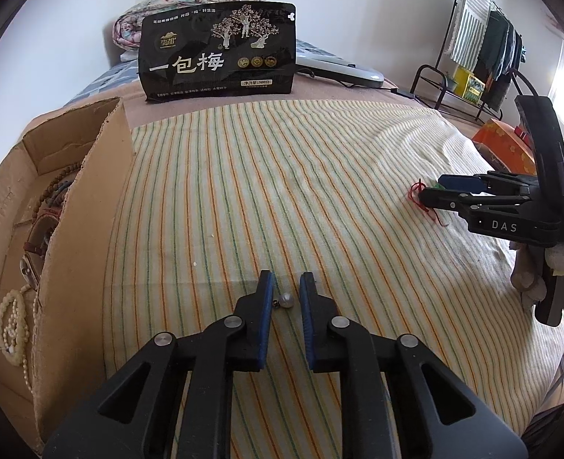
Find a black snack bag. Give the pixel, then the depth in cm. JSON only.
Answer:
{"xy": [220, 53], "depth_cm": 24.2}

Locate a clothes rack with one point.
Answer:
[482,55]

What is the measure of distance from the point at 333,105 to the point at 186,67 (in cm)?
22.2

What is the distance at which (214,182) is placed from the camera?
6.53 inches

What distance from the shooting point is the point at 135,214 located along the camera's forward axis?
0.140 meters

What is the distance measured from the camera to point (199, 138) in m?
0.202

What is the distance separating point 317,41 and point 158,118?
1.608m

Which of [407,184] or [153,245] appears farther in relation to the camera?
[407,184]

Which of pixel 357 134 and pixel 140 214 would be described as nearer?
pixel 140 214

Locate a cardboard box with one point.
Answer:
(86,224)

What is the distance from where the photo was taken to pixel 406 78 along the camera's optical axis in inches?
60.19

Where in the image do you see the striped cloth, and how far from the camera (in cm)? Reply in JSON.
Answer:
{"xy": [284, 180], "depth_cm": 17.5}

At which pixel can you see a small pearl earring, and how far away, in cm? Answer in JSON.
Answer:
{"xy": [285, 300], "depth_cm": 11.7}

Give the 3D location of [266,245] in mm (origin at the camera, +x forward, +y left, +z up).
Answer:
(138, 10, -10)

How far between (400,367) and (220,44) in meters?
0.376

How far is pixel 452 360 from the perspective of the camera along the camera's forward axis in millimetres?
97

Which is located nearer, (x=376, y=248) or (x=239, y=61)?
(x=376, y=248)

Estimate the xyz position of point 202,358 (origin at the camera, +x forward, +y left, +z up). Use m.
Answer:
(0.058, 0.024, -0.039)

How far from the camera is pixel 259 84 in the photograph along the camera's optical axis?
0.283 m

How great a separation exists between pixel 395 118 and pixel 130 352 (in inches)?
15.98

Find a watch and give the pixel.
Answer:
[30,261]

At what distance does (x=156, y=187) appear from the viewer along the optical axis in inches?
6.21

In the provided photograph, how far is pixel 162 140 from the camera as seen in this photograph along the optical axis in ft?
0.648
